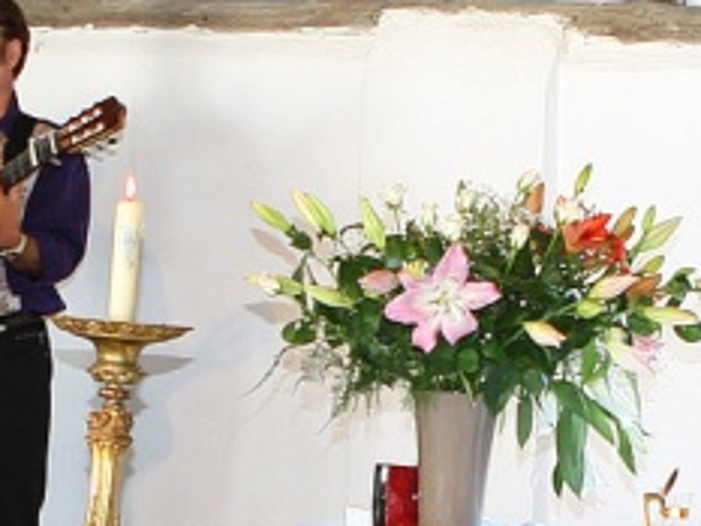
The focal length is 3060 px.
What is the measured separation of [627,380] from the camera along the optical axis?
4.23 metres

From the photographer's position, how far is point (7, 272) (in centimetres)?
558

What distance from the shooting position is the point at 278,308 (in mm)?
6245

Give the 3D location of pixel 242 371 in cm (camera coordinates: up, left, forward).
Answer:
(-22, 22, 629)

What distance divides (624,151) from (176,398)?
1120 mm

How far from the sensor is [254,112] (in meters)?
6.31

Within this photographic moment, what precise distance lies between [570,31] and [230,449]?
1128 millimetres

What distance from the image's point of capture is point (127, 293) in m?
4.11

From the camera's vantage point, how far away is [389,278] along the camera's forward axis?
407cm

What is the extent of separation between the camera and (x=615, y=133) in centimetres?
593

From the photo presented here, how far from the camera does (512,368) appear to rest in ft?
13.4

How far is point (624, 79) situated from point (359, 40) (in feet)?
1.92

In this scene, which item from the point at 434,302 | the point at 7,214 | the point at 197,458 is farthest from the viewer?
the point at 197,458

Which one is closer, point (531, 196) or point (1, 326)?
point (531, 196)

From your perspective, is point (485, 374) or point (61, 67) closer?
point (485, 374)

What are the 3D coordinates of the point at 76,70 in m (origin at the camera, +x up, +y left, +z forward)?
(0.41, 0.58, 6.50)

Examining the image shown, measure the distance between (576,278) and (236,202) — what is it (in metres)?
2.29

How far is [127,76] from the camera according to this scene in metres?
6.44

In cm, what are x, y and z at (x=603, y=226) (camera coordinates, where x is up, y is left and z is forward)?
(5, -34, 408)

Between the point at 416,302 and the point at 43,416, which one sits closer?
the point at 416,302

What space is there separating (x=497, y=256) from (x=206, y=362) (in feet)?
7.56

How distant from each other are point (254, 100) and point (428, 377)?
227cm

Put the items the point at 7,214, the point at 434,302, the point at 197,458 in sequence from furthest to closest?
the point at 197,458
the point at 7,214
the point at 434,302
